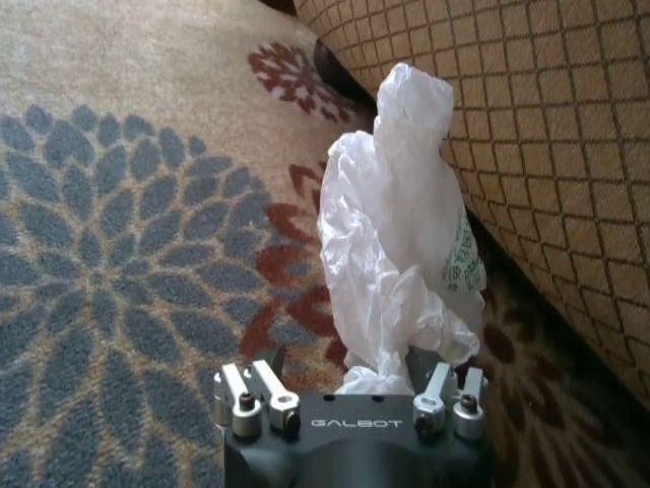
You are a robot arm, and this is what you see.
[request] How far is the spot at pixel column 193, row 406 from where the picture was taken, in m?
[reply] Roughly 0.227 m from the viewpoint.
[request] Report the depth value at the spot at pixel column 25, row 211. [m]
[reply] It's 0.266 m away.
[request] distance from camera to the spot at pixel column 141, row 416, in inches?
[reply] Approximately 8.4 in.
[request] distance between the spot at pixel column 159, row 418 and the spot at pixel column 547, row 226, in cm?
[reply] Straight line: 36.2 cm.
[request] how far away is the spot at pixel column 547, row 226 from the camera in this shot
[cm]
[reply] The spot at pixel column 547, row 226 sits about 32.7 cm away.
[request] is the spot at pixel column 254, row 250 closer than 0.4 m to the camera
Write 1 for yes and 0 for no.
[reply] 1
